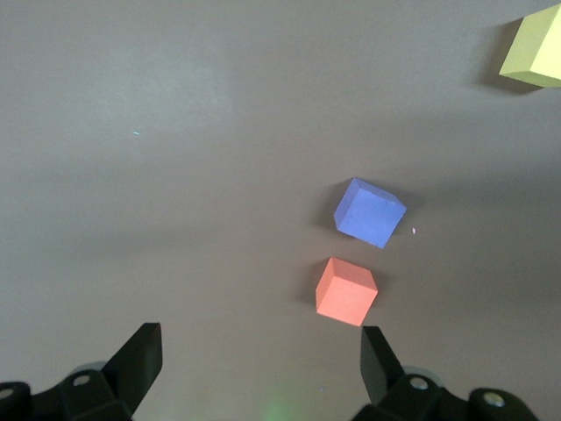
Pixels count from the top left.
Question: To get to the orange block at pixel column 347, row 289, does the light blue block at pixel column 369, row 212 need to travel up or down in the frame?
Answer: down

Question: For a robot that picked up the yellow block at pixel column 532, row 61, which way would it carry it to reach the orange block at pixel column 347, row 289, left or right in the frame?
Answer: left

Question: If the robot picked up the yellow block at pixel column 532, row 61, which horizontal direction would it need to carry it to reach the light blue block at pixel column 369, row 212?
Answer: left

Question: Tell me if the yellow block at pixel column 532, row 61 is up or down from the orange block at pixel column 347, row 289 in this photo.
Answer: up

